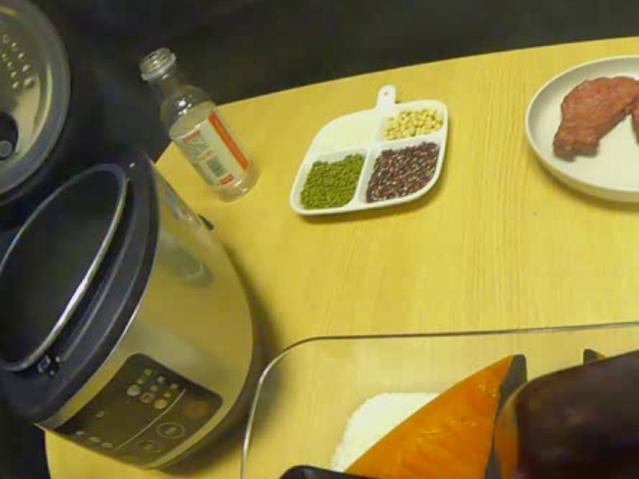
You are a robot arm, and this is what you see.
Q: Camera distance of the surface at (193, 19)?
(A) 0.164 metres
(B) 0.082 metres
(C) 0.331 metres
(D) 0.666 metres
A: D
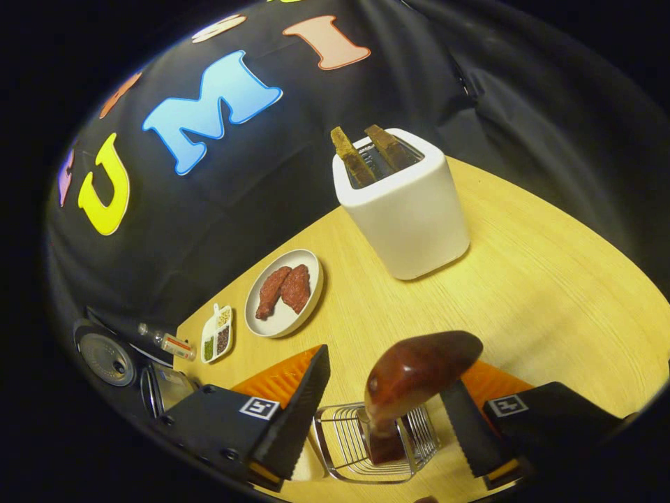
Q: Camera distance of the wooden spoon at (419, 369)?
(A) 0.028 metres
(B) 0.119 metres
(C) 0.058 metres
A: C
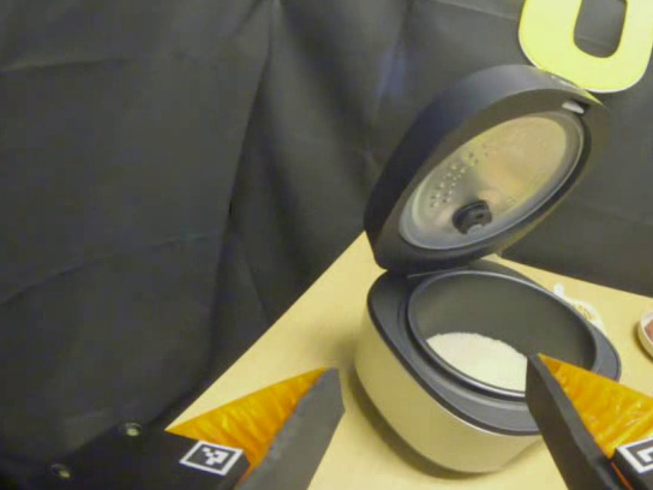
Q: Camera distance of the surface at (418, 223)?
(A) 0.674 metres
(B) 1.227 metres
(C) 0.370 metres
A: C
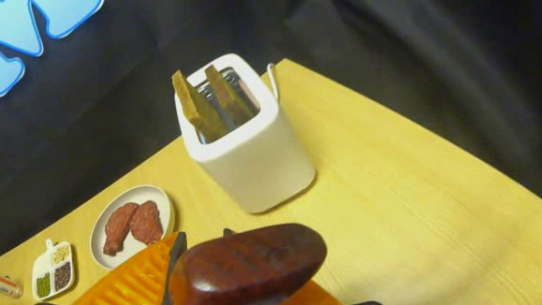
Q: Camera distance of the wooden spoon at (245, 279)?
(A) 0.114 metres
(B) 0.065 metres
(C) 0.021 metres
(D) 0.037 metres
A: B
